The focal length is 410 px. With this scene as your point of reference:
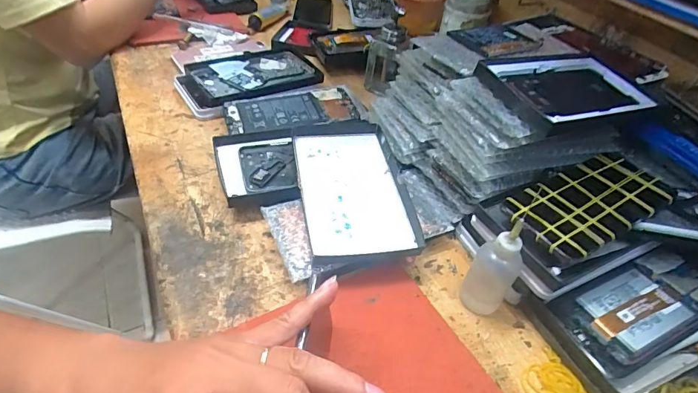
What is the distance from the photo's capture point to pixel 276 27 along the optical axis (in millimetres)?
731

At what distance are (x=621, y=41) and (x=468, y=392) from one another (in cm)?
42.5

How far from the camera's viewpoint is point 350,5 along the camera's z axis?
842 mm

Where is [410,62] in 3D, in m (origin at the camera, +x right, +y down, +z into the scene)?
(0.068, -0.148, 0.455)

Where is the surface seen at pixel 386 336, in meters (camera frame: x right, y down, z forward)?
(0.031, 0.115, 0.340)

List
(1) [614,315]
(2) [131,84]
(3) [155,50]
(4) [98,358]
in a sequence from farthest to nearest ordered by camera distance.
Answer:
1. (3) [155,50]
2. (2) [131,84]
3. (1) [614,315]
4. (4) [98,358]

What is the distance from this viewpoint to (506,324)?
14.42 inches

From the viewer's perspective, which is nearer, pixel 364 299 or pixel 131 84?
pixel 364 299

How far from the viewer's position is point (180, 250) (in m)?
0.39

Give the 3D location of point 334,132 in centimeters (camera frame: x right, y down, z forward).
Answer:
(-1.7, -7.6, 49.4)

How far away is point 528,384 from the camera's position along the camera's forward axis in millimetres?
328

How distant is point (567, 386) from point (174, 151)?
459 millimetres

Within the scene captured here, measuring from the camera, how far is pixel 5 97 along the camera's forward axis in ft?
2.04

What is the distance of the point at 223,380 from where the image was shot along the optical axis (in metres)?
0.20

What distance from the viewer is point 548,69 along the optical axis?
1.282 ft

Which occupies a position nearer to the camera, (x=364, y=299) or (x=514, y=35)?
(x=364, y=299)

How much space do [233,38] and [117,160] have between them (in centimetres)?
29.8

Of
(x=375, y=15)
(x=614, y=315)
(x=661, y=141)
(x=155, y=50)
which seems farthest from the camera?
(x=375, y=15)

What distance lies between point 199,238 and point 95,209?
484 mm

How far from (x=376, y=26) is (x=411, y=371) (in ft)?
1.96

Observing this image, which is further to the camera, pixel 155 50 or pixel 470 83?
pixel 155 50

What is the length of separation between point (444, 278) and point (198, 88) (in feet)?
1.33

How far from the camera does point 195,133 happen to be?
1.712 ft
